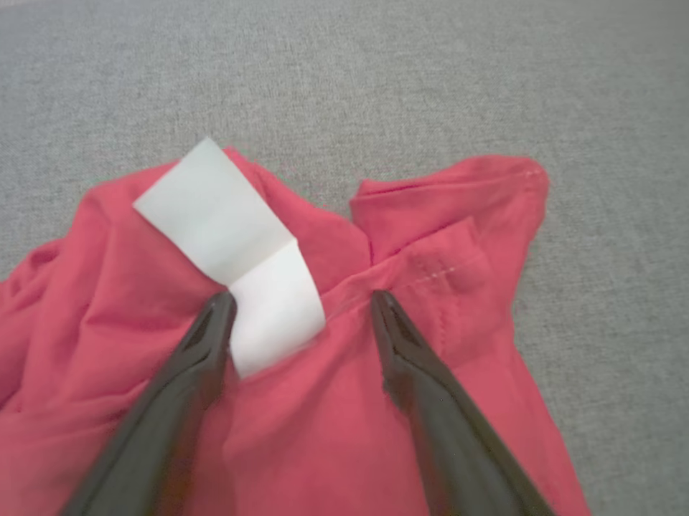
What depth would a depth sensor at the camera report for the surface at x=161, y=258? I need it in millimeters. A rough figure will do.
Approx. 86mm
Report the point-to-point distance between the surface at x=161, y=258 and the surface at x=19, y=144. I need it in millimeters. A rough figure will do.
Approx. 121mm
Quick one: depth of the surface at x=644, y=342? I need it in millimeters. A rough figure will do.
Approx. 139mm
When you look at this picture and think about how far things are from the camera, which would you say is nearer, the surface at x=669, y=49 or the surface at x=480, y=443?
The surface at x=480, y=443
